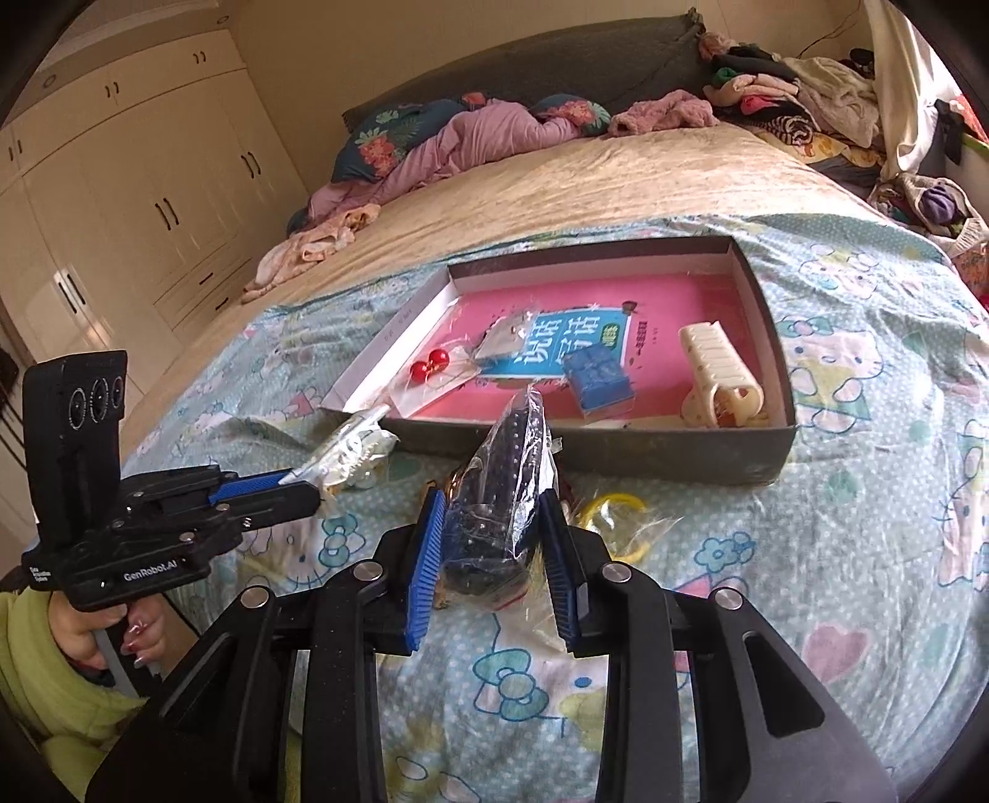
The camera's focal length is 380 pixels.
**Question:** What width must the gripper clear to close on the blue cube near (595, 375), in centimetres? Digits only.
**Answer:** 3.1

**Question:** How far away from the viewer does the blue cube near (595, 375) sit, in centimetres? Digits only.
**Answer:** 20.8

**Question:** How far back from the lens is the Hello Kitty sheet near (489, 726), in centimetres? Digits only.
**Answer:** 12.3

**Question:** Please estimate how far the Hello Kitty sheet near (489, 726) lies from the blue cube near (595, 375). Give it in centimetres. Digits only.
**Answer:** 18.9

